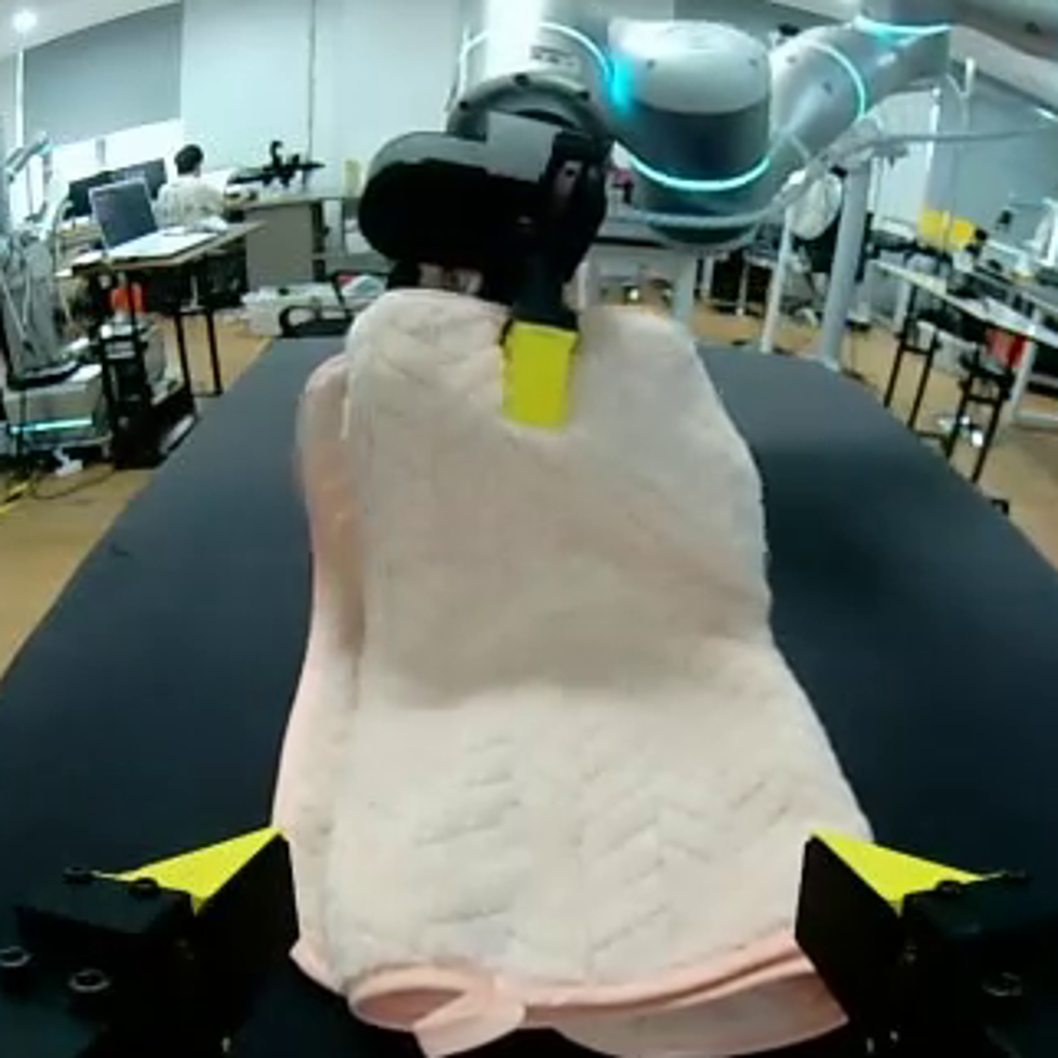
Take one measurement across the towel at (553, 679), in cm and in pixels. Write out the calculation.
Real size ≈ 21.4 cm
Opposite edges: (304, 664), (803, 694)
Size in pixels = sqrt((803 - 304)^2 + (694 - 664)^2) = 500 px
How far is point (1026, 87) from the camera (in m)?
2.70
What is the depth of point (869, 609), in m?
0.38
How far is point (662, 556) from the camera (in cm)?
27.7
